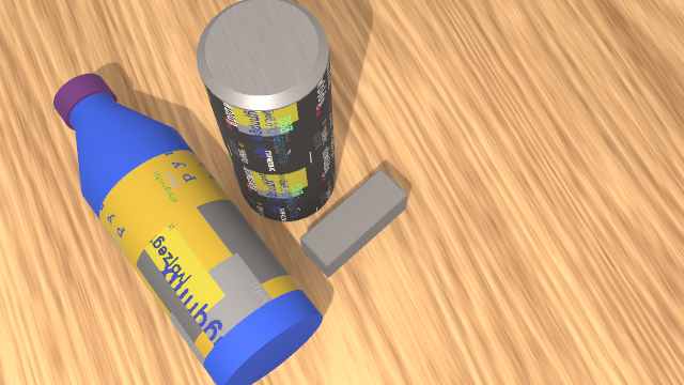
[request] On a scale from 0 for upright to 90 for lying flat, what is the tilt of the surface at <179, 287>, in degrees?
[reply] Roughly 55°
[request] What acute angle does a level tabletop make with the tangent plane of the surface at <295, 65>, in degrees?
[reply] Roughly 0°
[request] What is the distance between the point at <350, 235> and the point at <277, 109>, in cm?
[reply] Roughly 11 cm
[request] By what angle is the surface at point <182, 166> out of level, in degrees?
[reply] Roughly 39°
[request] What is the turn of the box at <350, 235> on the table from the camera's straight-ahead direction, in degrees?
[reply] Roughly 49°
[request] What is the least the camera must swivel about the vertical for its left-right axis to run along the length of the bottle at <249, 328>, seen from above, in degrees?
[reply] Roughly 52°
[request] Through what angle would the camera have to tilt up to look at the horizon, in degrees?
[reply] Roughly 68°
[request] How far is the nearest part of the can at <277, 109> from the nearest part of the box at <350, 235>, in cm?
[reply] Roughly 1 cm
